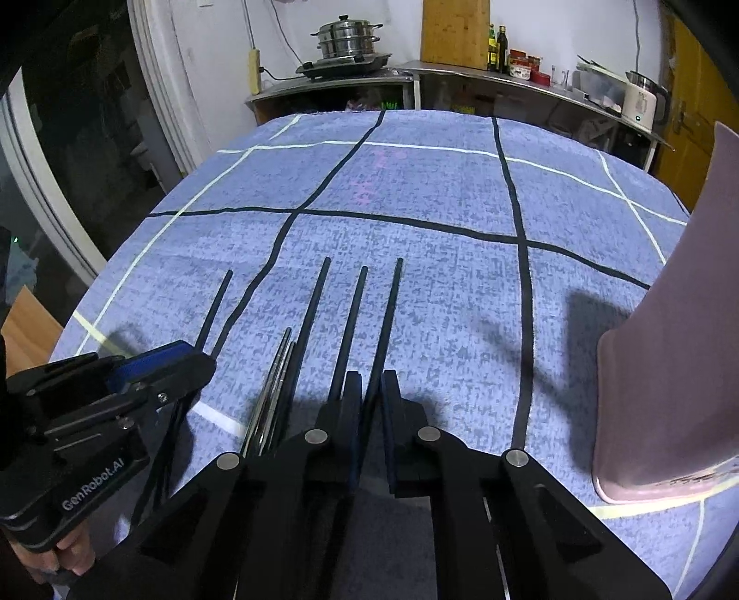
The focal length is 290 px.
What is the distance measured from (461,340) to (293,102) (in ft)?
4.617

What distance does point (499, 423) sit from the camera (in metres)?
0.108

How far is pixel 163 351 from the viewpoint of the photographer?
12.6cm

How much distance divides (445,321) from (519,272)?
6.1 centimetres

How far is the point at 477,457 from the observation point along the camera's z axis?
0.069 metres

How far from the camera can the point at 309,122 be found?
37.4 cm

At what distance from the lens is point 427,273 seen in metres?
0.161

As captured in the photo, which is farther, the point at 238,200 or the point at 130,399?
the point at 238,200

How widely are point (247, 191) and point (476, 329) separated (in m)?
0.244

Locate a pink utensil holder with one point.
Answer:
(669, 369)

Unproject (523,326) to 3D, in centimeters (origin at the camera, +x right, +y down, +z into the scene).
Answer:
(8.2, 0.8, 13.3)

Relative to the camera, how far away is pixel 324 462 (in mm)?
71

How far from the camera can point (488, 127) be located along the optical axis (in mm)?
300

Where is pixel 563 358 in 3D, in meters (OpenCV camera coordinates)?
(0.101, 0.025, 0.119)

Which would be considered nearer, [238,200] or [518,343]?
[518,343]

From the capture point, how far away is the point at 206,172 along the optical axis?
1.018 ft

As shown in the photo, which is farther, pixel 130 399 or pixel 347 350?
pixel 347 350

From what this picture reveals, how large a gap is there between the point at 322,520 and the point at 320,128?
43.3cm
